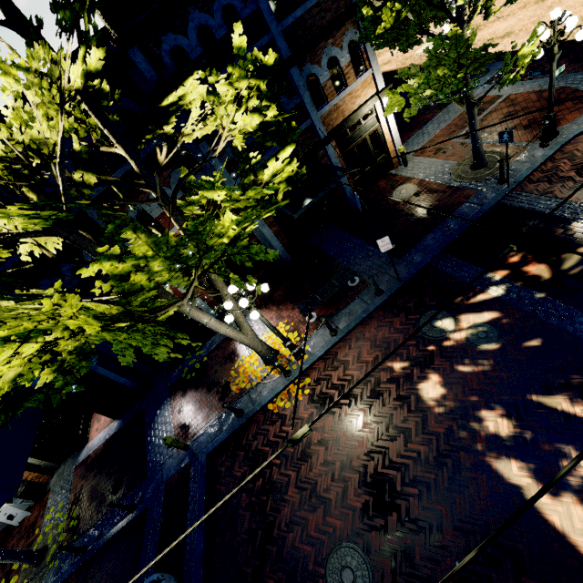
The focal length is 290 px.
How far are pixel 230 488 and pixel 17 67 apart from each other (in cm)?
1041

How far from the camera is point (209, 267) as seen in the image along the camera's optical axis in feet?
19.9

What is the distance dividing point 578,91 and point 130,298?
16758mm

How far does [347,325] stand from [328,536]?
5.34m

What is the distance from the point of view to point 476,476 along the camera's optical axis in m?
5.76

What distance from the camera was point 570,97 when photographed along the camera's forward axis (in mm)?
10977

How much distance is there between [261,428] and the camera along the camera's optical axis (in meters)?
8.88

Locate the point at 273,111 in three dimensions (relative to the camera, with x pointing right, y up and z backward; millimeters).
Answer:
(-399, 4041, -6547)

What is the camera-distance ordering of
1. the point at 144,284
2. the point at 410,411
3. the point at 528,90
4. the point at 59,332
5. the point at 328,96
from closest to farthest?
the point at 59,332
the point at 144,284
the point at 410,411
the point at 328,96
the point at 528,90

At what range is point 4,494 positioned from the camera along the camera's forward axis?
7730mm

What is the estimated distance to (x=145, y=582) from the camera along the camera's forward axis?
23.2ft

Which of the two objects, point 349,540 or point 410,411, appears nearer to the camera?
point 349,540

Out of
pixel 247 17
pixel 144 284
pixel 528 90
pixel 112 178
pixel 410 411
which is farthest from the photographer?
pixel 528 90

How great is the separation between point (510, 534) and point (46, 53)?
11016 millimetres

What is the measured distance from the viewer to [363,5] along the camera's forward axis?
8.20 metres

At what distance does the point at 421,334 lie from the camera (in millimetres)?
8148

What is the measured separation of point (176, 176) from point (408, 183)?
9364mm

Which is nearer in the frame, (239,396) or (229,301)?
(229,301)

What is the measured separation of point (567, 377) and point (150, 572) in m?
11.1

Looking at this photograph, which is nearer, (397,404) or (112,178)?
(112,178)

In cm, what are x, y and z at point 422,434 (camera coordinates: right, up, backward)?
(299, -328, -666)

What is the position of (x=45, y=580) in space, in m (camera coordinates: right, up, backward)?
(-7.85, -9.21, -9.28)

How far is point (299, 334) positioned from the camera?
10.3 metres
